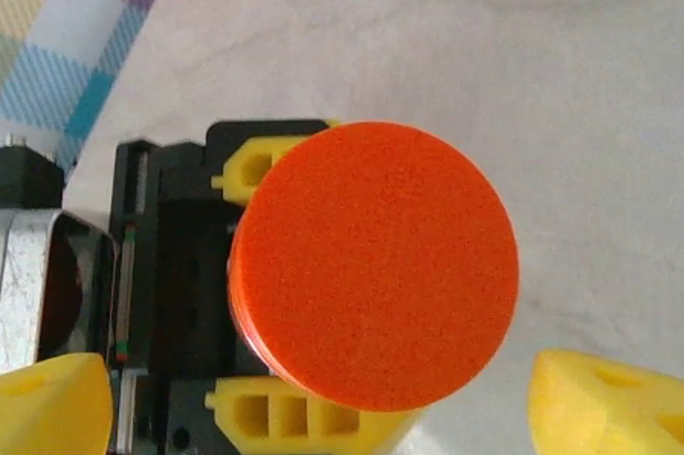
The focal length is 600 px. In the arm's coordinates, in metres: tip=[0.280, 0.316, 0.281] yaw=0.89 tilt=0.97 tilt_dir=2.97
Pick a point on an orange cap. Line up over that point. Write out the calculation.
Orange cap: pixel (374, 261)
Spot straight below the gripper: (325, 383)
Offset right in the image ≈ 0.008 m
Offset up in the image ≈ 0.019 m
Image right, in the arm's axes = (cos(yaw), sin(yaw)) = (cos(0.89), sin(0.89)) = (0.629, 0.777)
Image up, in the arm's axes = (-sin(yaw), cos(yaw)) = (-0.777, 0.629)
Move = offset right · image right + offset up · image up = 0.008 · (0.629, 0.777) + 0.019 · (-0.777, 0.629) = (-0.010, 0.018) m
Goal = tip + move = (0.280, 0.316) + (-0.010, 0.018) = (0.270, 0.334) m
Distance to move = √((-0.010)² + 0.018²) = 0.021 m
Lined up before the move (within 0.02 m)? 0.021 ≥ 0.02, so no
